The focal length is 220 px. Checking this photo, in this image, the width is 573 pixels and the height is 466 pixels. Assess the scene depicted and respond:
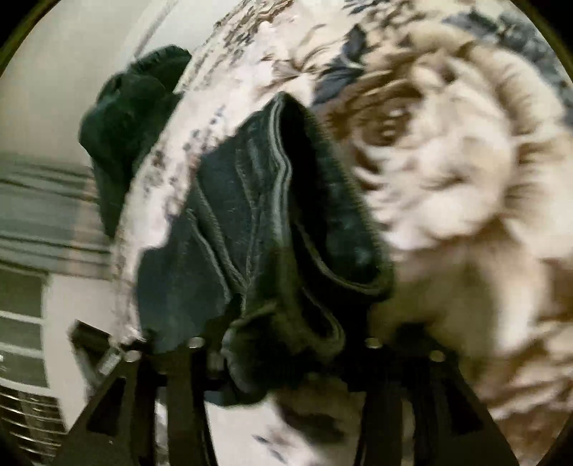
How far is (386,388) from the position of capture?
0.175 ft

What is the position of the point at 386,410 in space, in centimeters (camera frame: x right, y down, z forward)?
(2.9, 4.8, 4.4)

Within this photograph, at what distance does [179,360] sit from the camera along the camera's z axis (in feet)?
0.23

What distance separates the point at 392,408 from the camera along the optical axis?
0.145 feet

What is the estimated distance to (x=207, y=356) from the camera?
7.5 centimetres

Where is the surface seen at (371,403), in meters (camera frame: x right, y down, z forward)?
(0.026, 0.048, 0.050)

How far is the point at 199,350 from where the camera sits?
0.251 ft

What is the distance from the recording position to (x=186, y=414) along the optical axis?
0.144ft

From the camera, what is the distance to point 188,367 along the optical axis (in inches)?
2.56

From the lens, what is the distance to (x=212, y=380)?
0.07 metres
